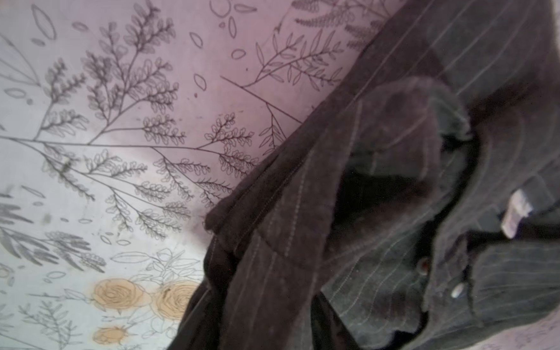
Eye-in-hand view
**Question:** Tell me how far it is between the surface at (74, 346) and the surface at (76, 138).
**Answer:** 144 millimeters

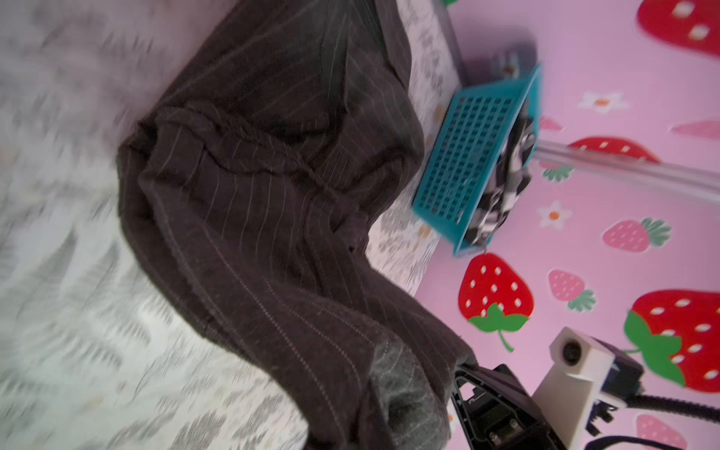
**Question:** Tell me how far it is between the surface at (156, 120) and the surface at (333, 79).
**Answer:** 131 millimeters

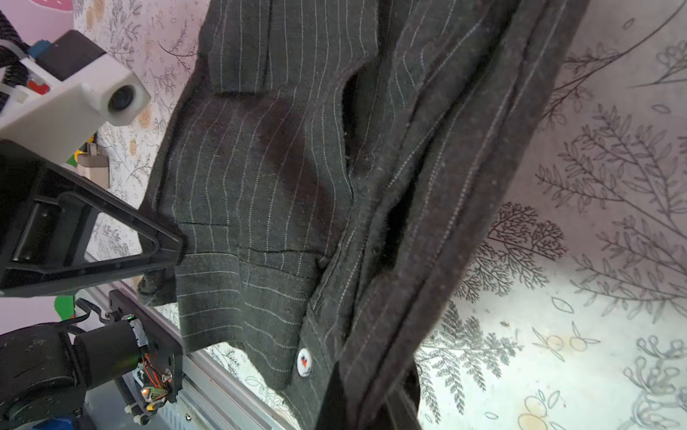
**Question:** Tell me how far it is between the surface at (126, 16) and the surface at (203, 367).
**Answer:** 400 millimeters

